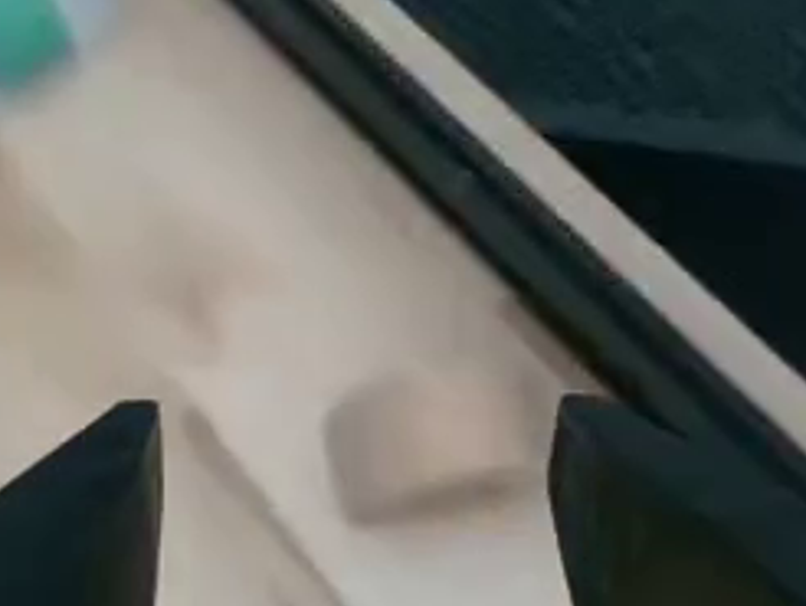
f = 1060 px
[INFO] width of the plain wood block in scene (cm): 5.5
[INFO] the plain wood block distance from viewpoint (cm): 29.2
